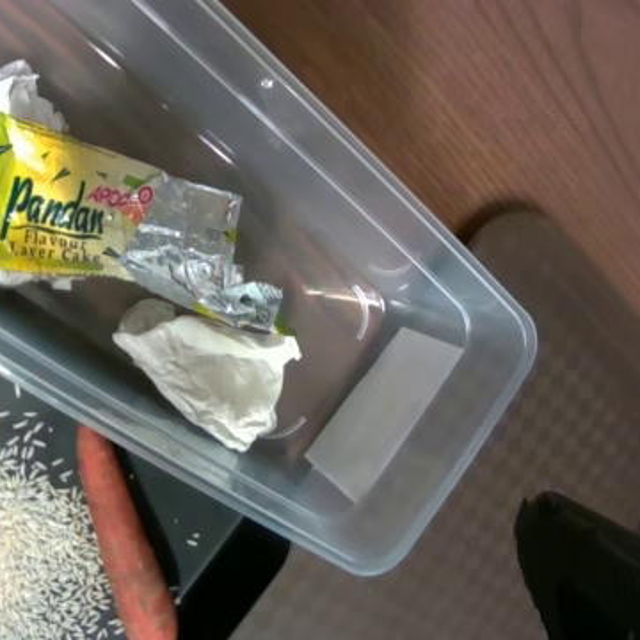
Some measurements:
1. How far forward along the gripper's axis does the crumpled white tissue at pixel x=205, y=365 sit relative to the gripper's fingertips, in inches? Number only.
6.1
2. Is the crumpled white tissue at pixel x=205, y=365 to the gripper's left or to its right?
left
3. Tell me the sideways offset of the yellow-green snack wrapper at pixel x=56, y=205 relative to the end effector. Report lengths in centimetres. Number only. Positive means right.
-7.2
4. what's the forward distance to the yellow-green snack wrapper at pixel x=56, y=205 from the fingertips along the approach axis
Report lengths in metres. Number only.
0.150
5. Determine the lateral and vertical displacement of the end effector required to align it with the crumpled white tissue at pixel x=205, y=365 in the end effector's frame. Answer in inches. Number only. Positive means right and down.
(-0.7, 2.4)
